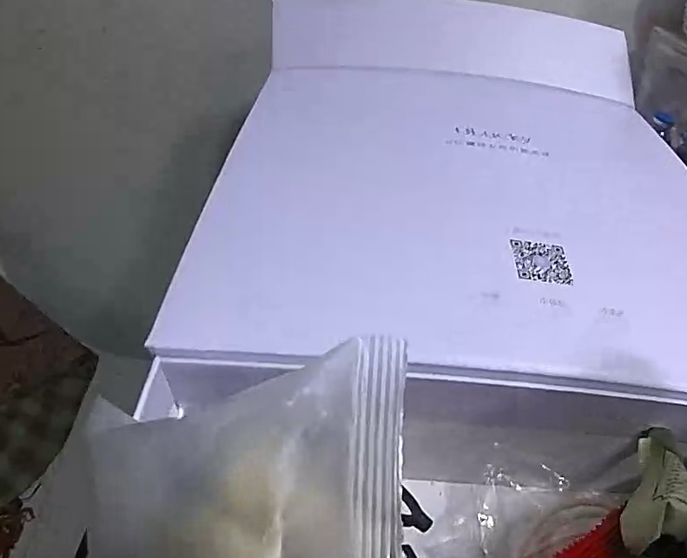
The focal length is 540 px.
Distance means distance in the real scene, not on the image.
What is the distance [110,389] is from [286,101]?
1.378ft

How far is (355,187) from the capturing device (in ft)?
0.632

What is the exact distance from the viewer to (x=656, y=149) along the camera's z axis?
9.64 inches

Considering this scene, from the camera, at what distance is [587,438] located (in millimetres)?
142

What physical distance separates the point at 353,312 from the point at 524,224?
0.247ft

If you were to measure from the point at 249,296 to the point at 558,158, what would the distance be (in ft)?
0.500

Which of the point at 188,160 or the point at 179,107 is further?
the point at 188,160

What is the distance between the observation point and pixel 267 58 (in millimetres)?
385

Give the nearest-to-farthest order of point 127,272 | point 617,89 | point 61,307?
point 617,89 → point 127,272 → point 61,307

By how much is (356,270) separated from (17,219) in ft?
1.783

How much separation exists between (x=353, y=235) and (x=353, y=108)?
10.6 centimetres

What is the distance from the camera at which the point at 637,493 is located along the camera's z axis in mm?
114

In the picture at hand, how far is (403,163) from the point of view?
8.13 inches

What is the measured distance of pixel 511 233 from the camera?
0.174m

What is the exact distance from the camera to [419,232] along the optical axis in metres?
0.172

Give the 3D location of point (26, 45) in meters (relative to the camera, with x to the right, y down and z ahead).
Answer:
(-0.263, -0.231, 0.388)

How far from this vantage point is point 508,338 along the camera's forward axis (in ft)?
0.454

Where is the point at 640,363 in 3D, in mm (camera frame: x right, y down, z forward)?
(86, 18, 135)

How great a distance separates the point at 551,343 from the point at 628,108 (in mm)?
231

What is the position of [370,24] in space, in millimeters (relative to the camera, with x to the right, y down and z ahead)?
(22, -155, 297)

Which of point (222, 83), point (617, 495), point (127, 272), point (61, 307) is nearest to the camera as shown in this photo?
point (617, 495)

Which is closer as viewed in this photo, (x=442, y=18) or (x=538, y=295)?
(x=538, y=295)

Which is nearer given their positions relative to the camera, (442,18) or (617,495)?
(617,495)
